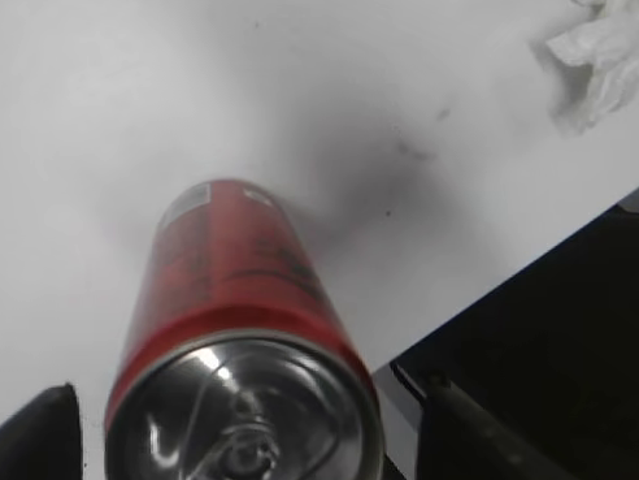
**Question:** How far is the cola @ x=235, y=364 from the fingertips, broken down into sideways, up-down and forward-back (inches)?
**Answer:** 0.1 inches to the left, 0.6 inches up, 0.1 inches forward

